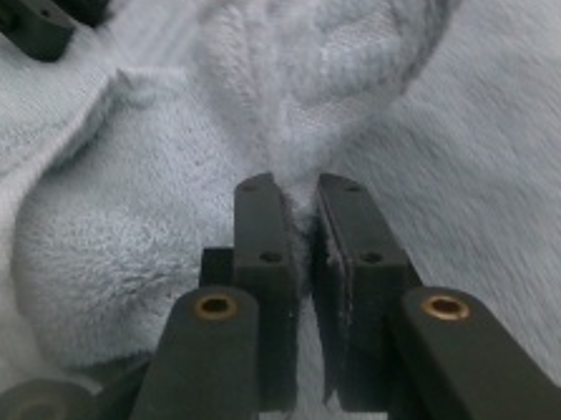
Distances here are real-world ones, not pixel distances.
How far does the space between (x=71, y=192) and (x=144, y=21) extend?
0.294 ft

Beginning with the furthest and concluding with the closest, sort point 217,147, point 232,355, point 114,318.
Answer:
1. point 217,147
2. point 114,318
3. point 232,355

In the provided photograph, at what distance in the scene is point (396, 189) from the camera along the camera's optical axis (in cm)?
17.0

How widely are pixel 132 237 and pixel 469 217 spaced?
10.1 cm

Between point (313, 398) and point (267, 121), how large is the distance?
83 millimetres

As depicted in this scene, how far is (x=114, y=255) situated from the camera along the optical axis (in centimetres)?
15.7

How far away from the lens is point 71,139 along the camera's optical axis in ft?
0.59

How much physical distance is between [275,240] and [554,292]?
0.09 meters

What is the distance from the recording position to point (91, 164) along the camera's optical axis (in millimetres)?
183

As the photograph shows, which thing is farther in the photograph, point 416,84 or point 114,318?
point 416,84

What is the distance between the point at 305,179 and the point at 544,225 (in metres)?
0.07

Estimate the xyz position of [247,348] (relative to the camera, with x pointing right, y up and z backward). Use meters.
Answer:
(-0.004, -0.016, -0.065)

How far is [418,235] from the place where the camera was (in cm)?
16.3

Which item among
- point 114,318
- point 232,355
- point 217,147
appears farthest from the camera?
point 217,147

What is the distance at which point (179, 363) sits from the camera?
0.06 m

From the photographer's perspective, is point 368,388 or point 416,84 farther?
point 416,84

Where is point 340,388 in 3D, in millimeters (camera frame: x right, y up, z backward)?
(9, -27, -85)

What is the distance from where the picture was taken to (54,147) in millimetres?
177

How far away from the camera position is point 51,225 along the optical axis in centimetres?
16.4

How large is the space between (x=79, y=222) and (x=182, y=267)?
43 millimetres

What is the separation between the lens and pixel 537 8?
20.3 centimetres

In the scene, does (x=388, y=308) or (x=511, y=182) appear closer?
(x=388, y=308)

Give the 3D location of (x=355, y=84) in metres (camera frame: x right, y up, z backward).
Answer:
(0.022, 0.037, -0.162)
